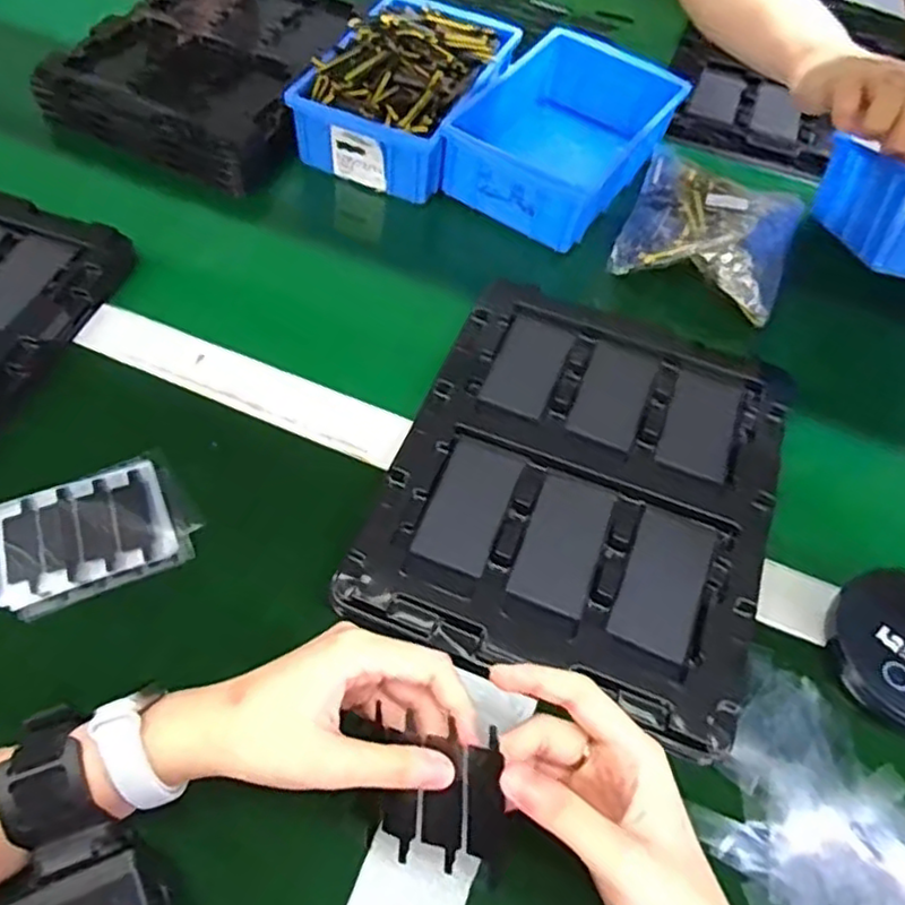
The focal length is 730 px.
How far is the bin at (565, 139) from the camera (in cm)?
64.1
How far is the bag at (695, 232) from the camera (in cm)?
58.1
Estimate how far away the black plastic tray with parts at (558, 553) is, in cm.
46.7
